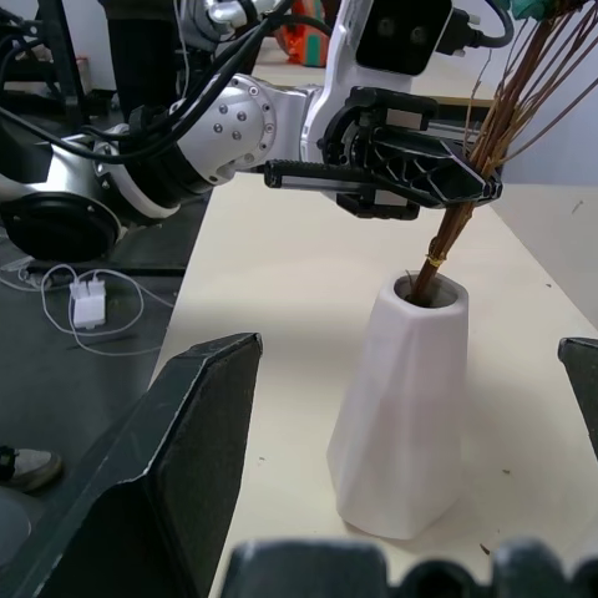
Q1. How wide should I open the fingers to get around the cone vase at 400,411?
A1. 65 millimeters

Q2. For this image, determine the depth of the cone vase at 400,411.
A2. 238 millimeters

